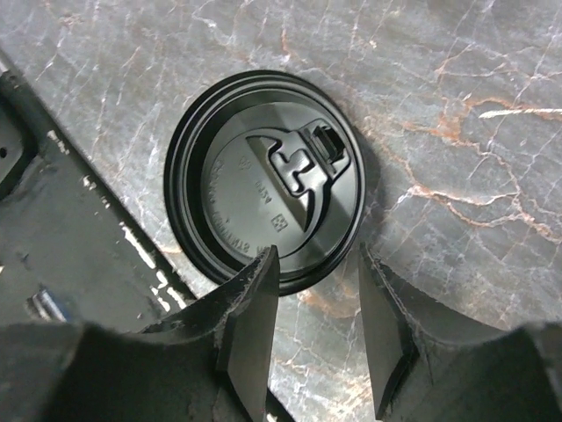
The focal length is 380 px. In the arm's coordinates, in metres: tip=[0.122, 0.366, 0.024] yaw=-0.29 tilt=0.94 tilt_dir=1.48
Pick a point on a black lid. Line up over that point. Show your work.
Black lid: pixel (265, 175)
Going straight down, the gripper lands at: (325, 252)
Gap right in the image ≈ -0.028 m
Gap up in the image ≈ 0.034 m
Image right, in the arm's axes = (cos(yaw), sin(yaw)) = (cos(-0.29), sin(-0.29)) = (0.958, -0.286)
Image up, in the arm's axes = (-sin(yaw), cos(yaw)) = (0.286, 0.958)
Move = gap right · image right + gap up · image up = -0.028 · (0.958, -0.286) + 0.034 · (0.286, 0.958) = (-0.017, 0.041) m
Goal = tip + move = (0.122, 0.366) + (-0.017, 0.041) = (0.105, 0.407) m
Distance to move = √((-0.017)² + 0.041²) = 0.044 m
Lined up before moving (within 0.02 m)? 0.044 ≥ 0.02, so no
